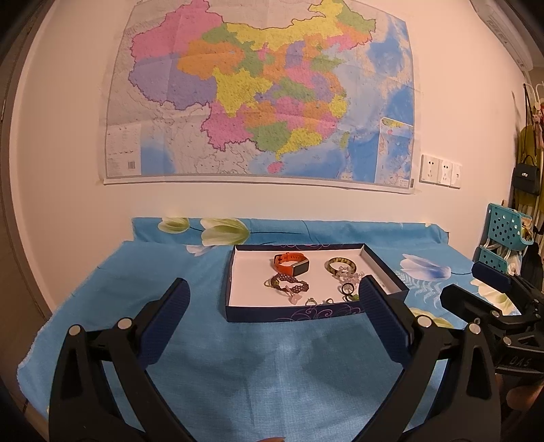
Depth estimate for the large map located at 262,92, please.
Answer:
~42.8 cm.
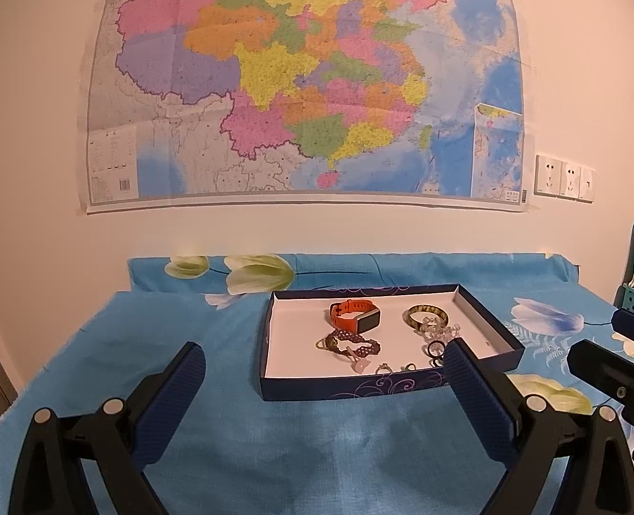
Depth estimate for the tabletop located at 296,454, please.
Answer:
~20.3 cm.
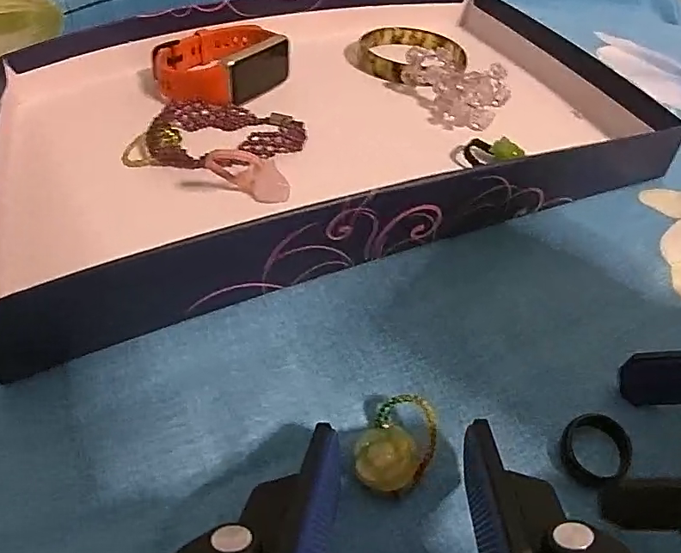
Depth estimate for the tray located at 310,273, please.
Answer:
~16.3 cm.
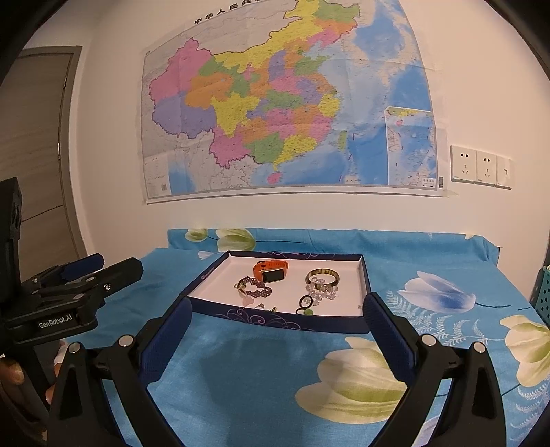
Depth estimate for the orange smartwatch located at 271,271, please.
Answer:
~38.5 cm.
